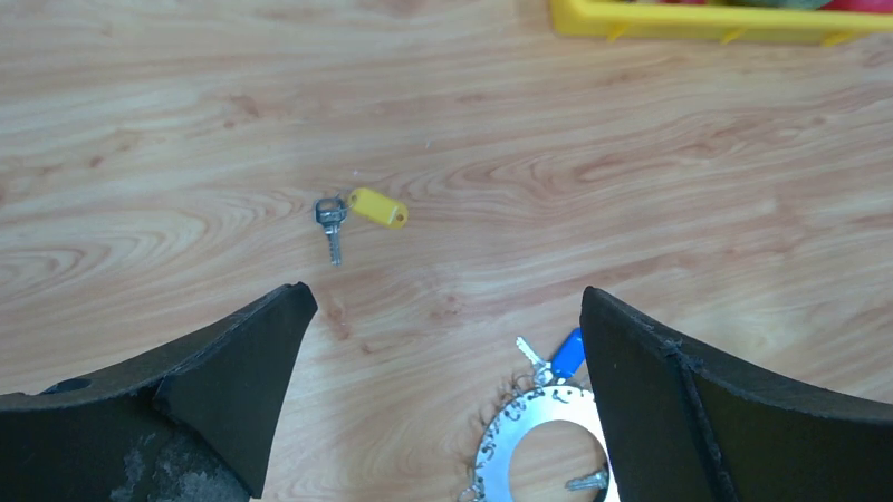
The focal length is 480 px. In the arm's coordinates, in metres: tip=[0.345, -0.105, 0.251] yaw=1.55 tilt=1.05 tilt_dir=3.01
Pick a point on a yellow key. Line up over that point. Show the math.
Yellow key: pixel (372, 205)
Where the gripper would land: (382, 304)
Error right in the picture ≈ -0.011 m
Error up in the picture ≈ 0.078 m
Picture right, in the arm's axes = (cos(yaw), sin(yaw)) = (cos(1.55), sin(1.55)) = (0.021, 1.000)
Picture up, in the arm's axes = (-sin(yaw), cos(yaw)) = (-1.000, 0.021)
Move = error right × picture right + error up × picture up = -0.011 × (0.021, 1.000) + 0.078 × (-1.000, 0.021) = (-0.078, -0.009) m
Goal = tip + move = (0.345, -0.105) + (-0.078, -0.009) = (0.267, -0.114) m
Length of the move = √((-0.078)² + (-0.009)²) = 0.079 m
Already lined up (within 0.02 m)? 0.079 ≥ 0.02, so no
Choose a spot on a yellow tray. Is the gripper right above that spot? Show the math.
Yellow tray: pixel (592, 13)
Where the gripper would land: (382, 304)
Error right in the picture ≈ 0.152 m
Error up in the picture ≈ 0.228 m
Picture right, in the arm's axes = (cos(yaw), sin(yaw)) = (cos(1.55), sin(1.55)) = (0.021, 1.000)
Picture up, in the arm's axes = (-sin(yaw), cos(yaw)) = (-1.000, 0.021)
Move = error right × picture right + error up × picture up = 0.152 × (0.021, 1.000) + 0.228 × (-1.000, 0.021) = (-0.225, 0.157) m
Goal = tip + move = (0.345, -0.105) + (-0.225, 0.157) = (0.120, 0.052) m
Length of the move = √((-0.225)² + 0.157²) = 0.274 m
Lined up (within 0.02 m)? 0.274 ≥ 0.02, so no
